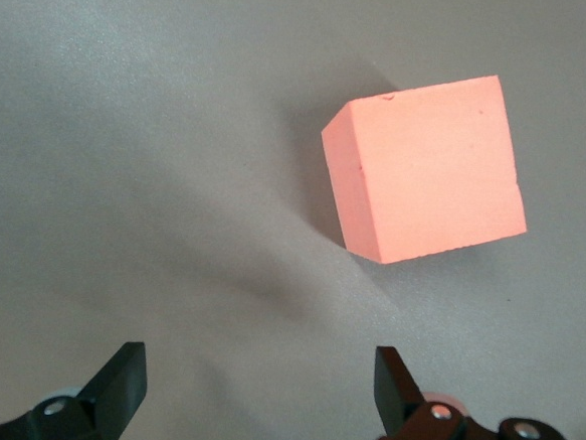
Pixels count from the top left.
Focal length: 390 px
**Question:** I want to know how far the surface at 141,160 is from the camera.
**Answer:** around 19.1 cm

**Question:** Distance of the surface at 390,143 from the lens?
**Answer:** around 14.3 cm

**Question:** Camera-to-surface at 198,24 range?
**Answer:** around 19.4 cm

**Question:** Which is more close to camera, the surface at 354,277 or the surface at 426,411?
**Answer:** the surface at 426,411

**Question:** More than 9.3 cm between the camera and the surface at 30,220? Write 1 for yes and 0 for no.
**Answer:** 1

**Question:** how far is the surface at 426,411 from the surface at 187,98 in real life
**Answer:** around 16.8 cm

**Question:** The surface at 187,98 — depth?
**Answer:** around 19.3 cm

